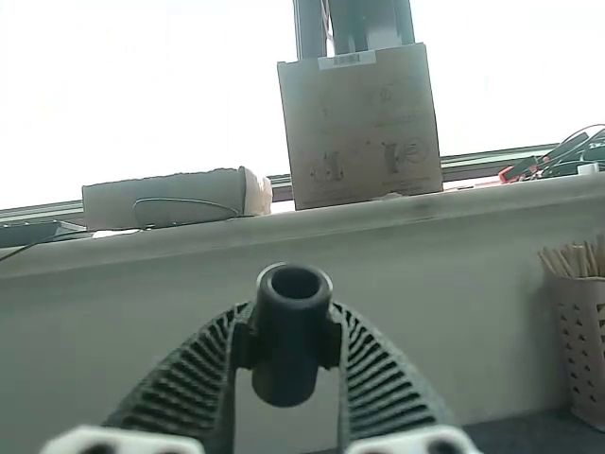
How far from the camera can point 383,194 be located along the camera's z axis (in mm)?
522

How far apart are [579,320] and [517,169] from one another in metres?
0.188

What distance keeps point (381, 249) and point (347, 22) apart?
0.346 meters

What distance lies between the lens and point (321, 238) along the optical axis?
1.567 ft

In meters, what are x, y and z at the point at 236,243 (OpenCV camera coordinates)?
(-0.082, 0.017, 0.453)

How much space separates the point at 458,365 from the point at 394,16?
0.481 m

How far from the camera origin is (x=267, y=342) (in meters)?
0.109

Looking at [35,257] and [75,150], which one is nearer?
[35,257]

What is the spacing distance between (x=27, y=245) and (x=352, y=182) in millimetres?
353

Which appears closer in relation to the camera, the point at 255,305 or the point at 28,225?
the point at 255,305

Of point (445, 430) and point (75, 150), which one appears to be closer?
point (445, 430)

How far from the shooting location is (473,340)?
48.9 cm

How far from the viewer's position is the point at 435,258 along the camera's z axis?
0.488 m

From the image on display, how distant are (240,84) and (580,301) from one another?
0.626m

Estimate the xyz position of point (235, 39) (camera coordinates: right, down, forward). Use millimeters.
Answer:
(-140, -340, 772)

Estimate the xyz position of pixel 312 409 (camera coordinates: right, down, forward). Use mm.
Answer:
(-1, 201, 473)

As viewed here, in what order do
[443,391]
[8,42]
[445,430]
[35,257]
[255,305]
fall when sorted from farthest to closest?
[8,42]
[443,391]
[35,257]
[255,305]
[445,430]

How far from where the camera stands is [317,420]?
473mm

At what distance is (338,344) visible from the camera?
0.109 metres

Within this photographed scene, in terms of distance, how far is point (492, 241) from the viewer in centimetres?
49.3

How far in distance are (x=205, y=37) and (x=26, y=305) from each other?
53.8 cm

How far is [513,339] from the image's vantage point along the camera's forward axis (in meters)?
0.493

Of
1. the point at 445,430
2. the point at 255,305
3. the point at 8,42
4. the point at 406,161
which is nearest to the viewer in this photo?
the point at 445,430
